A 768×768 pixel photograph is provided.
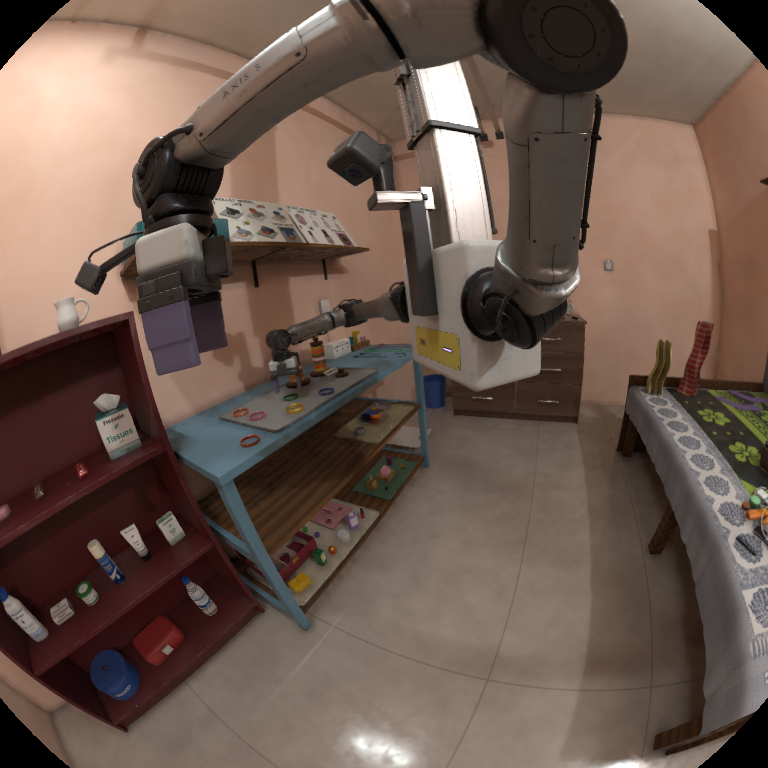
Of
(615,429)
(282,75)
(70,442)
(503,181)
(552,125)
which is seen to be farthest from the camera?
(503,181)

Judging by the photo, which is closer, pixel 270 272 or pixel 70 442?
pixel 70 442

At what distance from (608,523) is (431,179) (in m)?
1.601

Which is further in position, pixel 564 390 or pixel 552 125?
pixel 564 390

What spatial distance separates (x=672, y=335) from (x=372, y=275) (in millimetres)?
2668

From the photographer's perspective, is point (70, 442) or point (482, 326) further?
point (70, 442)

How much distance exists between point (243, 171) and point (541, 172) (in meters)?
1.476

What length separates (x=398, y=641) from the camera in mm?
787

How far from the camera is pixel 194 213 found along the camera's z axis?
19.3cm

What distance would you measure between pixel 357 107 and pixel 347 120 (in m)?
0.144

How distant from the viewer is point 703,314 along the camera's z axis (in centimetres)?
147.9

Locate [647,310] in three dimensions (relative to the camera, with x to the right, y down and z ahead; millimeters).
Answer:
(2240, -625, 1789)

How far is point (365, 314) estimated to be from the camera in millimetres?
1019

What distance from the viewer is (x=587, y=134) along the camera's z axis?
0.440ft

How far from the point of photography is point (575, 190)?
0.613 feet

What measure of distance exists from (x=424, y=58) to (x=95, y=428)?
45.41 inches

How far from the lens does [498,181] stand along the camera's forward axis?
2049mm

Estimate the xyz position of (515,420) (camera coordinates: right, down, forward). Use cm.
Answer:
(108.1, 30.0, 228.5)

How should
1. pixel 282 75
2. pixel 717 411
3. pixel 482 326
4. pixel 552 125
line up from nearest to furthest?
pixel 282 75
pixel 552 125
pixel 482 326
pixel 717 411

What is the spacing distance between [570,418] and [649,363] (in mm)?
982

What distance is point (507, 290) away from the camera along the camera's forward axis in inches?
13.76

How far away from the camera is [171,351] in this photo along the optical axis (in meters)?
0.183

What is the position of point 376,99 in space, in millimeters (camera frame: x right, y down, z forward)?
(-57, -2170, 1546)
